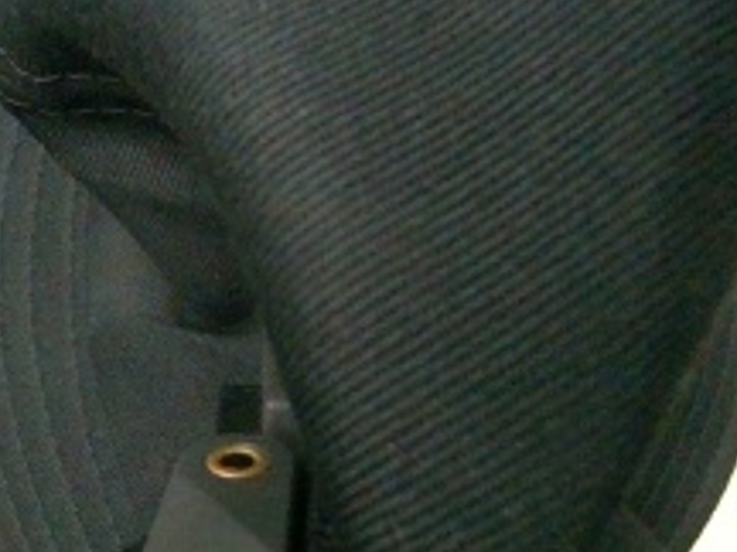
Q1. Depth to the spot at pixel (568, 114), please.
1. 0.102 metres
2. 0.059 metres
A1. 2

Q2. How far away from the viewer does the spot at pixel (643, 209) sit?
1. 0.171 metres
2. 0.058 metres
3. 0.034 metres
4. 0.100 metres
A2. 2

Q3. Quick one: depth of the spot at pixel (482, 512)?
1. 0.109 metres
2. 0.206 metres
3. 0.058 metres
4. 0.031 metres
A3. 3

Q4. how far is the spot at pixel (438, 458) from the spot at pixel (643, 209) in real life
A4. 0.024 metres

Q5. What is the Euclidean distance between the spot at pixel (568, 114) and the spot at pixel (482, 512)?
1. 0.050 metres
2. 0.031 metres
A5. 2

Q6. I want to know how far the spot at pixel (438, 458) is from the camera.
1. 0.093 metres
2. 0.058 metres
3. 0.036 metres
4. 0.022 metres
A6. 2

Q7. Tell me the distance from the viewpoint to the spot at pixel (646, 168).
1. 0.139 metres
2. 0.090 metres
3. 0.038 metres
4. 0.058 metres
A7. 4

Q8. Taking 0.05 metres as the threshold, is the spot at pixel (185, 492) beyond it from the camera?
1. Yes
2. No
A8. 1

